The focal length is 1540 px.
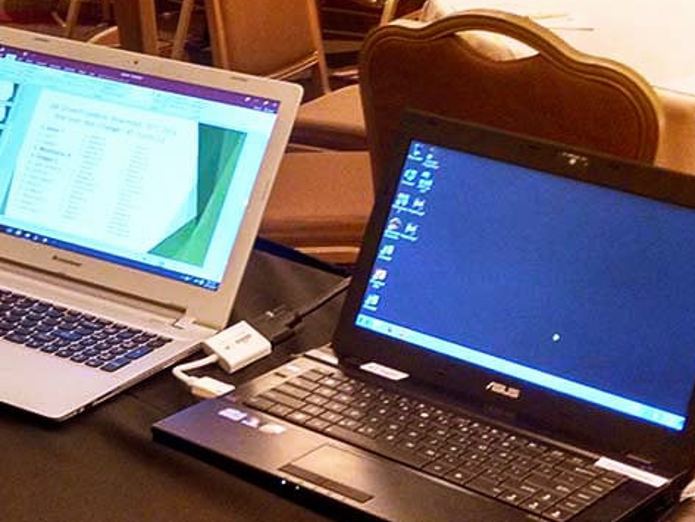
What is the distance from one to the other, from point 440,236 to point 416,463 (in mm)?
237

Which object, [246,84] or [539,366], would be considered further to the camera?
[246,84]

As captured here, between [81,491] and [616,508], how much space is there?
0.39m

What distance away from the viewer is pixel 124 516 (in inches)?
44.1

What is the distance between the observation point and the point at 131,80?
1.53 m

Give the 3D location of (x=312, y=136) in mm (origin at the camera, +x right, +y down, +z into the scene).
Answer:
(-71, -256, 3187)

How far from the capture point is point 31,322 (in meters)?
1.43

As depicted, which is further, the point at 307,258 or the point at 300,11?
the point at 300,11

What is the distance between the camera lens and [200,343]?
1.39 metres

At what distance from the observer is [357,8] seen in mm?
6006

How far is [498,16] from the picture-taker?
1.93 meters

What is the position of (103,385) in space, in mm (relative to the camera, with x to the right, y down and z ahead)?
(-204, 105, 1314)

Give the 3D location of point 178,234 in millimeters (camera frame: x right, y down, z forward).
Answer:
(-157, -25, 1463)

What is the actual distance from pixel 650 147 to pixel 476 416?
2.58 ft

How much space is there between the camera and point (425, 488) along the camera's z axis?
112 centimetres

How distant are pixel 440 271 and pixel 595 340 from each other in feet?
0.53

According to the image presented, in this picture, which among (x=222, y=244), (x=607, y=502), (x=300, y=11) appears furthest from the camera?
(x=300, y=11)

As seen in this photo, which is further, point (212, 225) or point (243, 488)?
point (212, 225)

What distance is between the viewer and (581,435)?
119 cm

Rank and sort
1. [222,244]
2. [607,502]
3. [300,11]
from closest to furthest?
[607,502] < [222,244] < [300,11]

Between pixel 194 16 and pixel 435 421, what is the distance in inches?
181

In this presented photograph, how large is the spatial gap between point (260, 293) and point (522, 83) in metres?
0.62

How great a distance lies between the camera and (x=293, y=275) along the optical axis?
159 centimetres
